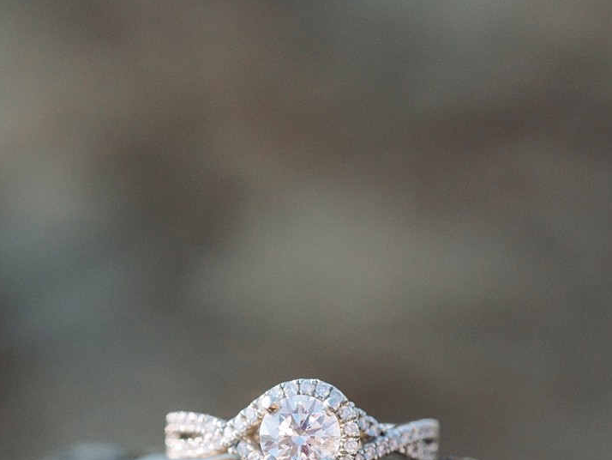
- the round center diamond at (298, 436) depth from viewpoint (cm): 9
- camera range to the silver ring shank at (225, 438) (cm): 10
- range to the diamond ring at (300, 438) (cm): 9
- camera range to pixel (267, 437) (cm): 9
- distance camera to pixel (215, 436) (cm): 10
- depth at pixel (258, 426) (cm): 9
